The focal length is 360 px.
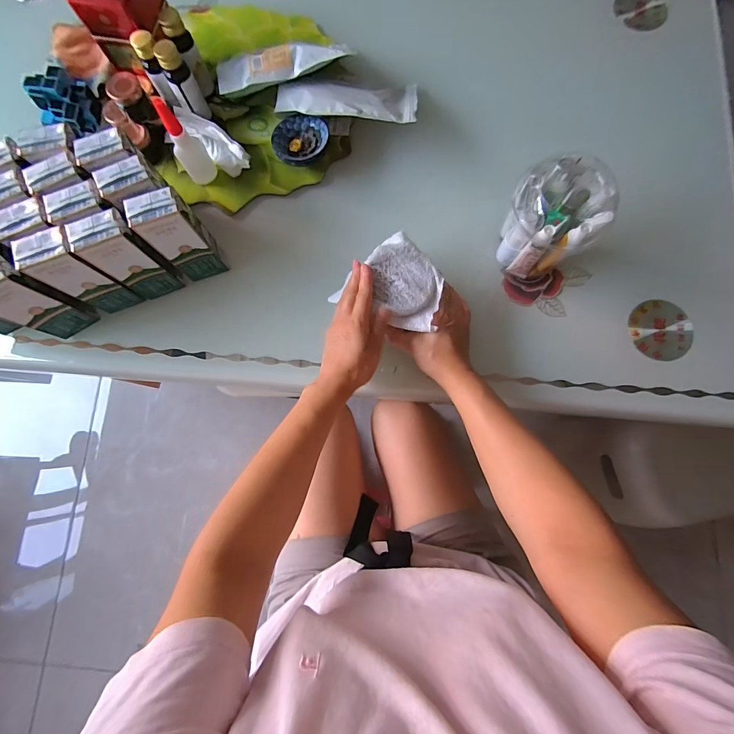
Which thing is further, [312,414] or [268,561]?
[312,414]

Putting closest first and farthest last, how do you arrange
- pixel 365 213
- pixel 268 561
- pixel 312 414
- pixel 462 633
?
pixel 462 633, pixel 268 561, pixel 312 414, pixel 365 213

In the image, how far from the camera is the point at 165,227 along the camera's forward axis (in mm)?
402

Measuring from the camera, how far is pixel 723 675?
18.1cm

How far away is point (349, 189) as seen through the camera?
1.891 feet

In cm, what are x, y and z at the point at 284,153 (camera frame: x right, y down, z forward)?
(-11.7, -30.1, 50.9)

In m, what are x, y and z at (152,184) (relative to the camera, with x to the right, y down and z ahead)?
(-0.240, -0.205, 0.404)

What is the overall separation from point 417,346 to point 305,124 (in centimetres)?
36.4

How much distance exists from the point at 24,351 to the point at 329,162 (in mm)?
1972

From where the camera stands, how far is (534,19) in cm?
61.7

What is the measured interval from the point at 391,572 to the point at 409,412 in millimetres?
228

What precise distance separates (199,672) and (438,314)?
1.231 ft

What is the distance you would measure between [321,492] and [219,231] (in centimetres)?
41.0

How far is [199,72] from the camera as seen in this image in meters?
0.53

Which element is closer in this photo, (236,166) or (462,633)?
(462,633)

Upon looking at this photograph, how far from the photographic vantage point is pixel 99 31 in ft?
1.57

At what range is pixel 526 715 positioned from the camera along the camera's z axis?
0.18 metres

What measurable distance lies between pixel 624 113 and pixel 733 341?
1.314ft

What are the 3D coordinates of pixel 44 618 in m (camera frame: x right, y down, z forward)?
(-0.778, 0.607, 0.872)

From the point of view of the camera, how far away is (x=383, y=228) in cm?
64.1

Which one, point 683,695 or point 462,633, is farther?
point 462,633

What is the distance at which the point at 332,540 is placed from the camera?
1.578 ft

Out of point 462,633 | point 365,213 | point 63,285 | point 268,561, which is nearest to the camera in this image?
point 462,633
